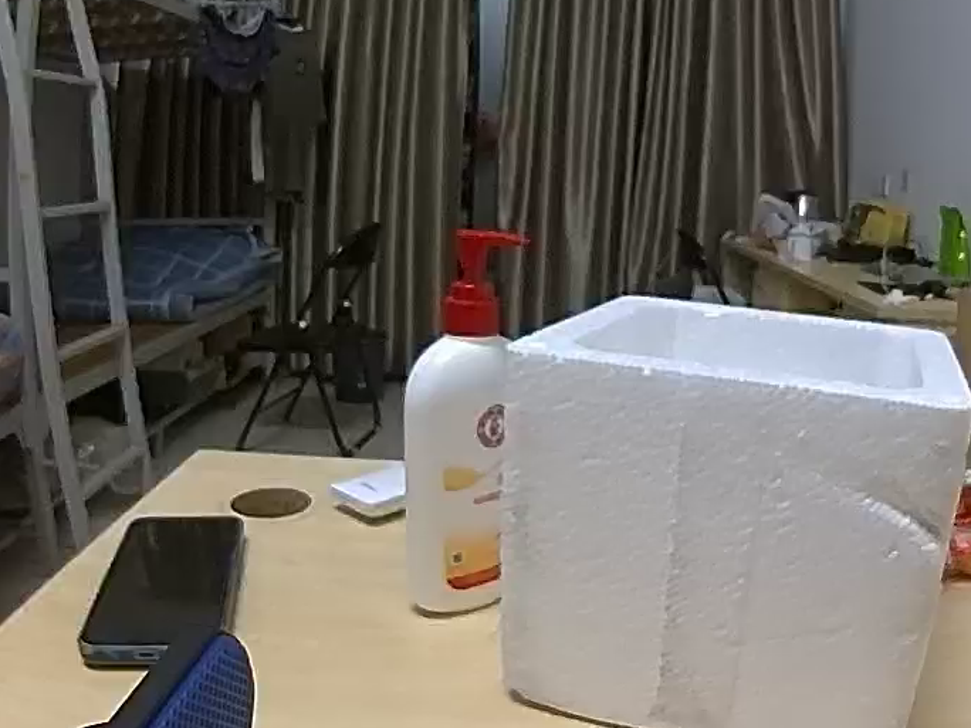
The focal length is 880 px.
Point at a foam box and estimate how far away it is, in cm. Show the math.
Position in the image: (733, 493)
Edge pixels: (506, 496), (945, 555)
Size in the image = sqrt((945 - 506)**2 + (555 - 496)**2) = 443 px
Physical size ~ 17.0 cm
Depth = focal length * physical size / size in the image = 880 * 17.0 / 443 = 33.8 cm
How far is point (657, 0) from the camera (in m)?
3.571
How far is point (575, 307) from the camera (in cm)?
377.3
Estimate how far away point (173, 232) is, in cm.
327.8
